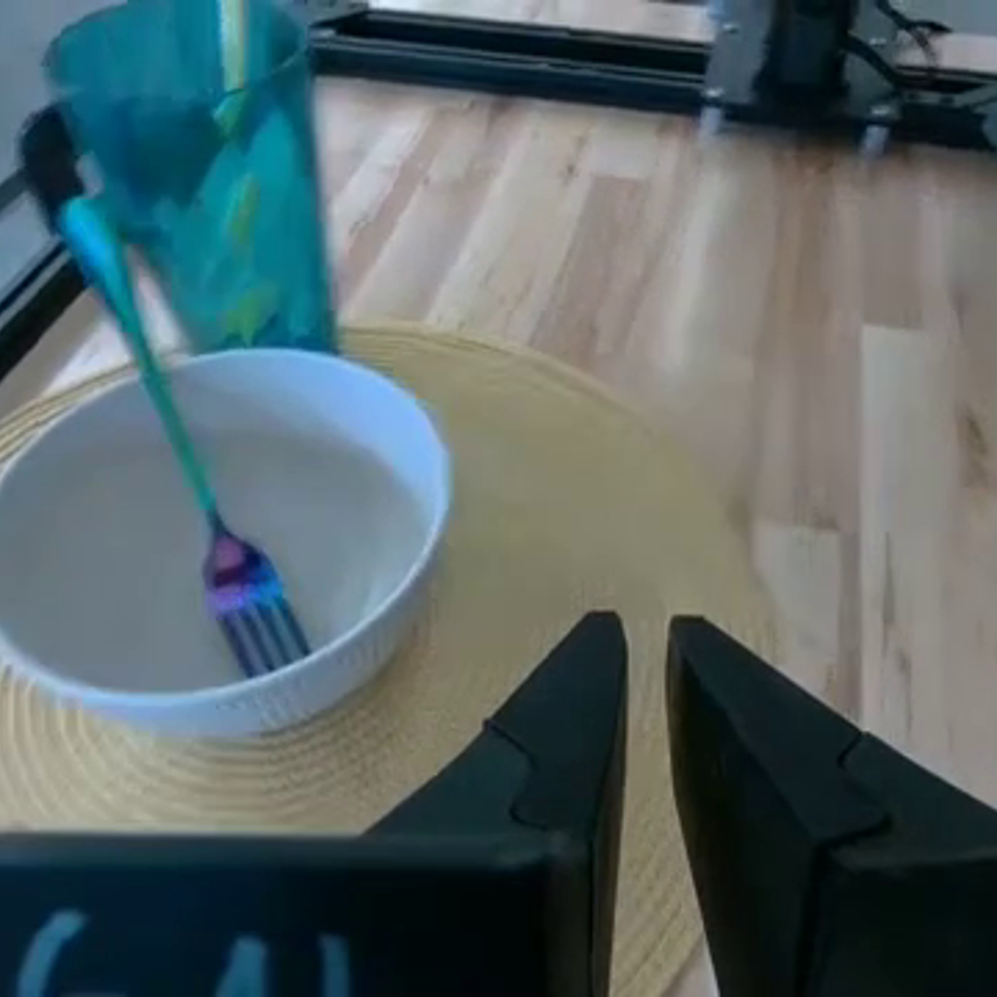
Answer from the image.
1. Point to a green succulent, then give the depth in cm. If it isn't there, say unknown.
unknown
